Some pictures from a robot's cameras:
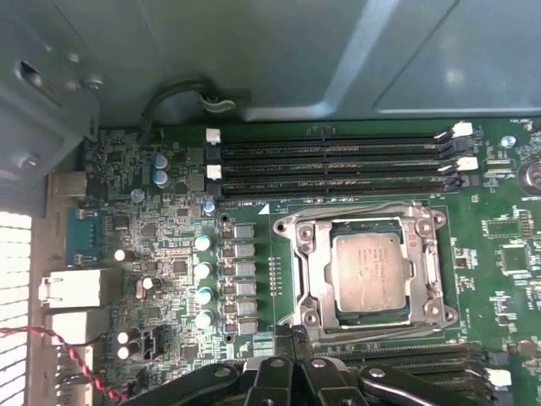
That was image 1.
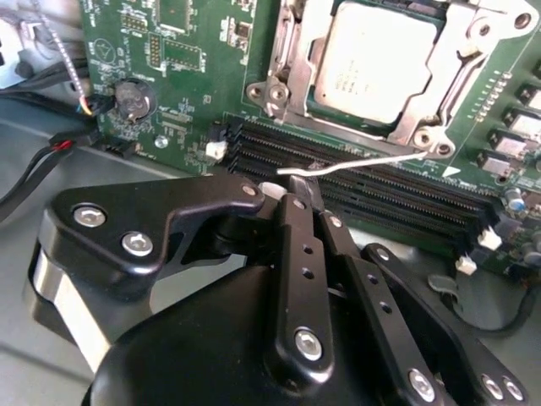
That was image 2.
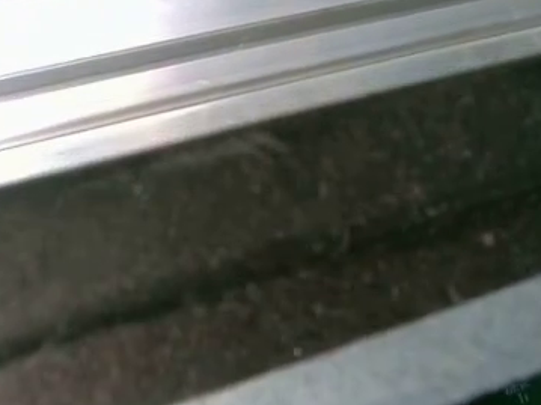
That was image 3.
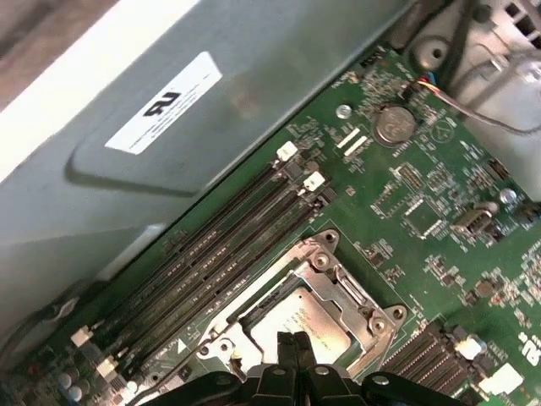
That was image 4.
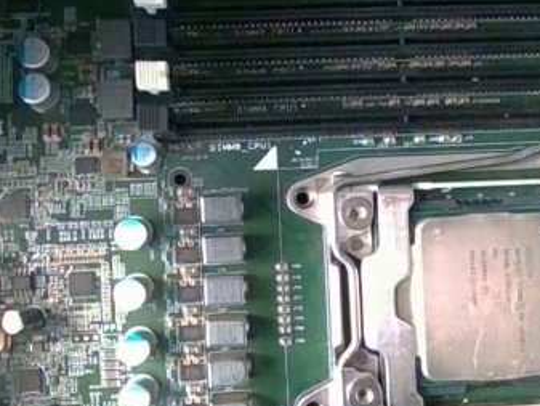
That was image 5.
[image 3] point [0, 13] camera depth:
9 inches.
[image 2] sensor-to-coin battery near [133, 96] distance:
7 inches.
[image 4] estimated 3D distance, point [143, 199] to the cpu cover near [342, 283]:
4 inches.
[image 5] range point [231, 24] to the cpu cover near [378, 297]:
3 inches.
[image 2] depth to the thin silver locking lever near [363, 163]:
7 inches.
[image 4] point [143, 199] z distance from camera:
5 inches.
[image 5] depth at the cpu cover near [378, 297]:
6 inches.
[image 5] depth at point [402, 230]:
6 inches.
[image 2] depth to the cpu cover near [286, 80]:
6 inches.
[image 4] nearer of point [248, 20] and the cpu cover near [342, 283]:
Point [248, 20].
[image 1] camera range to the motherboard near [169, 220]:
8 inches.
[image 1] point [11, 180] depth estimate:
5 inches.
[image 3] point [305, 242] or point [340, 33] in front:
Point [305, 242].
